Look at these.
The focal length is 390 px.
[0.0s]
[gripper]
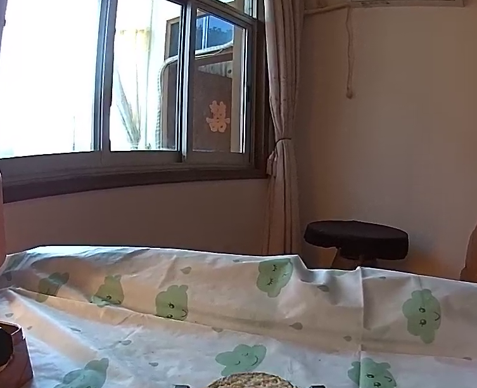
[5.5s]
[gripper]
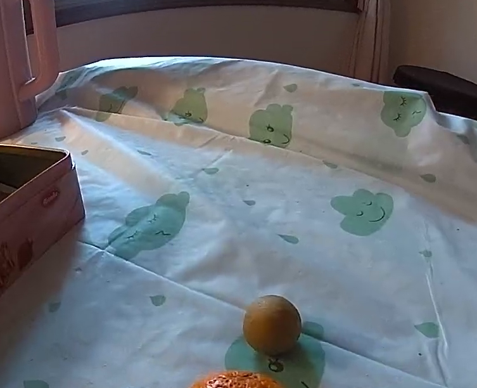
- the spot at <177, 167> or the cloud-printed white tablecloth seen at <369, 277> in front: the cloud-printed white tablecloth seen at <369, 277>
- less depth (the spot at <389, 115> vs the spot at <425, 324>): the spot at <425, 324>
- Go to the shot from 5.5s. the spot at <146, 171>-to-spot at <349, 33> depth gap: 1.79 meters
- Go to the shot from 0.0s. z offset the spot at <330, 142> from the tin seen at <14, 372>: 2.34 meters
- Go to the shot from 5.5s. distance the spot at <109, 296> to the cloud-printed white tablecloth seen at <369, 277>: 0.14 meters
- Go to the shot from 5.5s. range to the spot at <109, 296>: 0.19 meters
